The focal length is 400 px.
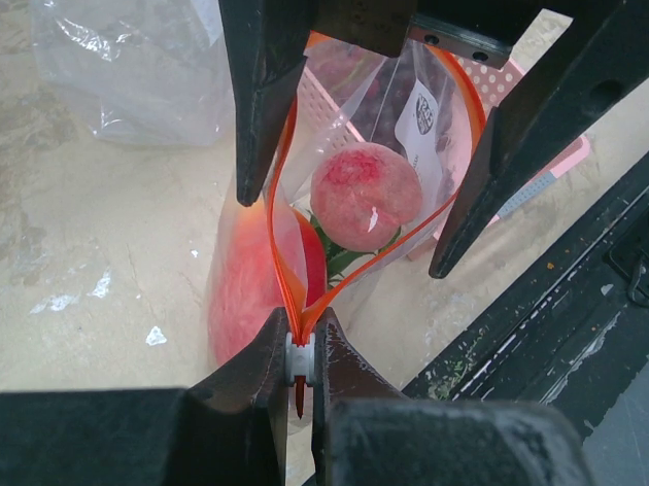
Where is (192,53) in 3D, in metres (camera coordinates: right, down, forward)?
(-0.157, -0.225, 0.475)

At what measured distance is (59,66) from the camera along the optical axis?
0.444 m

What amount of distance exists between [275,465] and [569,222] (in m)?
0.498

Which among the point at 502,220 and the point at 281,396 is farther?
the point at 502,220

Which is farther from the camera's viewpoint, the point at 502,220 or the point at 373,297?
the point at 502,220

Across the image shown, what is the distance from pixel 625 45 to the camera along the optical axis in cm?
9.1

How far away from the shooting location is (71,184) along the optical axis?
1.308 feet

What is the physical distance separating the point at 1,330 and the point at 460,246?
39.3 cm

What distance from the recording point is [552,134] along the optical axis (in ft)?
0.363

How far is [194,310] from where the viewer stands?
37.2 centimetres

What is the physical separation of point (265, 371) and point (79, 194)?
1.292 ft

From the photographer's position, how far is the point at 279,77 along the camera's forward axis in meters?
0.137

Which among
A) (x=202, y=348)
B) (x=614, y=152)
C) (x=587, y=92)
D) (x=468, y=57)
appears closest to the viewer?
(x=587, y=92)

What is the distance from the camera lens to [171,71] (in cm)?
46.1

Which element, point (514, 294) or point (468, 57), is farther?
point (514, 294)

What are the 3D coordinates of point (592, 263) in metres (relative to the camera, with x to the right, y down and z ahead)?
(0.303, 0.023, 0.445)

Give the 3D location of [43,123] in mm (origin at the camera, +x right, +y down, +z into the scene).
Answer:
(-294, -126, 418)

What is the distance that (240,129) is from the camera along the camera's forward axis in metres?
0.137

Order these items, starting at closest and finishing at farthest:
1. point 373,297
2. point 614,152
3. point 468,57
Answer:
point 468,57, point 373,297, point 614,152

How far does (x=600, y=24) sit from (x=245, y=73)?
94 mm

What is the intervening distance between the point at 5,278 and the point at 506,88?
0.536 meters

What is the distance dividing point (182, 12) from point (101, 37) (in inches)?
3.95

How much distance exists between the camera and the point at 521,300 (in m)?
0.420
